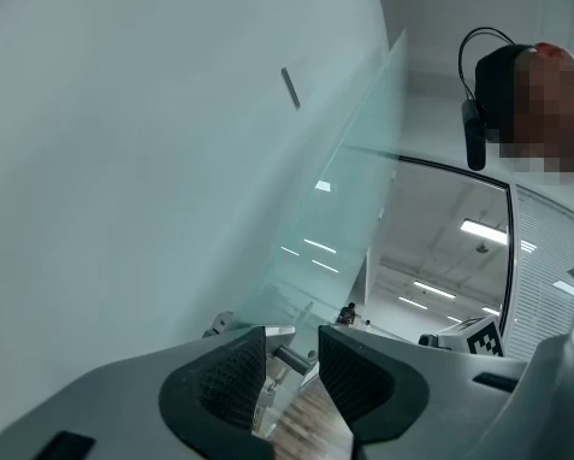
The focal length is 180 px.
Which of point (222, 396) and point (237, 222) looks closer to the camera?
point (222, 396)

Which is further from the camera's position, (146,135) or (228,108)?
(228,108)

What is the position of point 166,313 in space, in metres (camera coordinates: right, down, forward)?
(-0.179, 0.121, 0.225)

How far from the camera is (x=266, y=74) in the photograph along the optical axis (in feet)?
0.77

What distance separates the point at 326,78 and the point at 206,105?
314mm

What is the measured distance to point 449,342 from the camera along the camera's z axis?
146 mm

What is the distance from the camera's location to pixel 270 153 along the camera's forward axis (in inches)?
11.90

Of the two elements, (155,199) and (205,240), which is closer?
(155,199)

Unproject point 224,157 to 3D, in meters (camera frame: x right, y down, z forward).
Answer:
(-0.086, -0.101, 0.238)

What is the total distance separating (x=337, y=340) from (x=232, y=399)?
0.195 ft

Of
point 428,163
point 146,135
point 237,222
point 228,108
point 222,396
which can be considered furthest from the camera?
point 428,163

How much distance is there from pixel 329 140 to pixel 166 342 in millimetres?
549

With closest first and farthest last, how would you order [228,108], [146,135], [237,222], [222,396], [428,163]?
1. [222,396]
2. [146,135]
3. [228,108]
4. [237,222]
5. [428,163]

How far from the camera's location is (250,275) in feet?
1.19

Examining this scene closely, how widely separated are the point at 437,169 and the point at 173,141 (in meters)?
1.60

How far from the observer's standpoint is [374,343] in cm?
6.2

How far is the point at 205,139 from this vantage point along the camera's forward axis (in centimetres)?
20.7

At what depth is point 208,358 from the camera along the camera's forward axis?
5.9 centimetres

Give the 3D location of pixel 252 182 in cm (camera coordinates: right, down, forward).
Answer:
(-5.7, -7.8, 29.2)

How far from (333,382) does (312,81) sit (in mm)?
457

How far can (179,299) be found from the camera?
24.0 cm

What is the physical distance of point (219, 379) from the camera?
5.9 centimetres

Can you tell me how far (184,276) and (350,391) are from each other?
251mm
